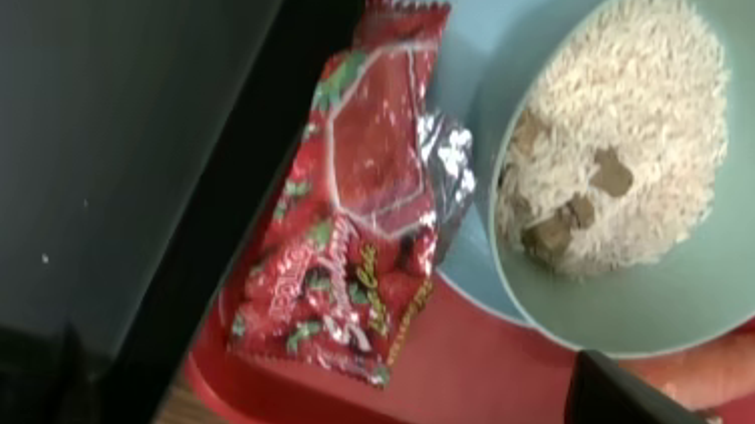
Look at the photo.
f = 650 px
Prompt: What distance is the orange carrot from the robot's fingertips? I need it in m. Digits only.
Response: 0.226

